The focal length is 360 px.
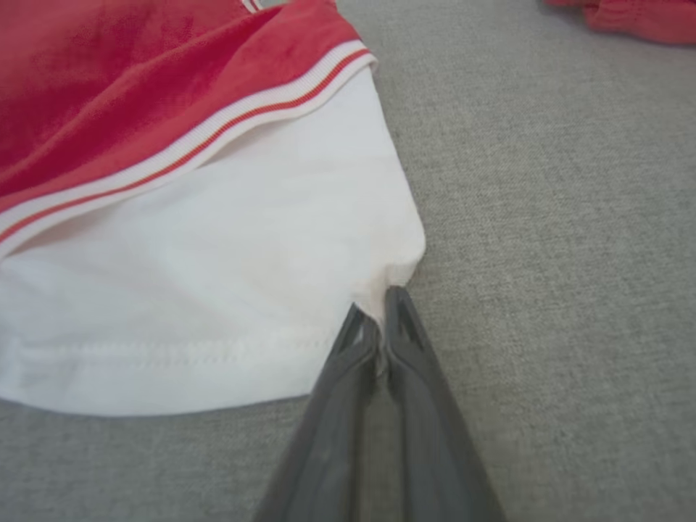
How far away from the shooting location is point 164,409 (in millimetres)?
98

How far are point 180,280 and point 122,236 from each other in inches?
1.14

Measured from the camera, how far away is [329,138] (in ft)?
0.448

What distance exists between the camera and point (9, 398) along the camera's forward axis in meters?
0.105

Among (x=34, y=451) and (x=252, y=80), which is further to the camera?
(x=252, y=80)

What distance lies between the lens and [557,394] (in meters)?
0.078

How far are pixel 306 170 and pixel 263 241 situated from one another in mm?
32

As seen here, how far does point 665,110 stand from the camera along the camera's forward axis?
124mm

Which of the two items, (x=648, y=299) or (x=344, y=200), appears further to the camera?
(x=344, y=200)

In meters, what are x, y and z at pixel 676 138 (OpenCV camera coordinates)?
(0.119, -0.046, 0.115)

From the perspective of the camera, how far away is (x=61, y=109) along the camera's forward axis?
149 mm

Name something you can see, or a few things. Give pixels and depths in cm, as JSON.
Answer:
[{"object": "white sleeve", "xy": [204, 291], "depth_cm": 10.9}]

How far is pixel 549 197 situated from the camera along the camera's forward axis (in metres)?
0.110

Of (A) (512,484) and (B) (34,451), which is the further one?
(B) (34,451)

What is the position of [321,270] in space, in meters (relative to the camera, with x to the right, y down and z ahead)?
(-0.008, 0.003, 0.107)

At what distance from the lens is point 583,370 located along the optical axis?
0.261ft

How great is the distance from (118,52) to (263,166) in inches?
3.33

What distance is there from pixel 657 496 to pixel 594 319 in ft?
0.140
